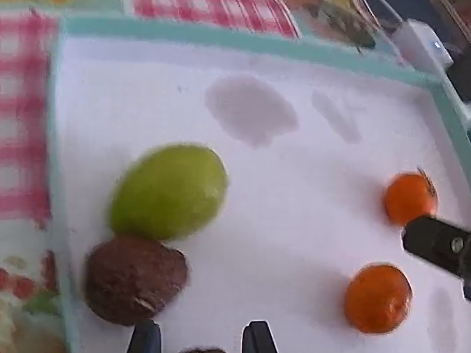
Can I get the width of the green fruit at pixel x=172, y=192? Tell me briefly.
Somewhere near 1.7 inches.
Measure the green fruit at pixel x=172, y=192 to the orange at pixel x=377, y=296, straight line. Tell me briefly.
About 4.4 inches apart.
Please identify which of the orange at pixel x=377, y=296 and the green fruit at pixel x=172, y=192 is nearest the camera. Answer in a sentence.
The green fruit is closer.
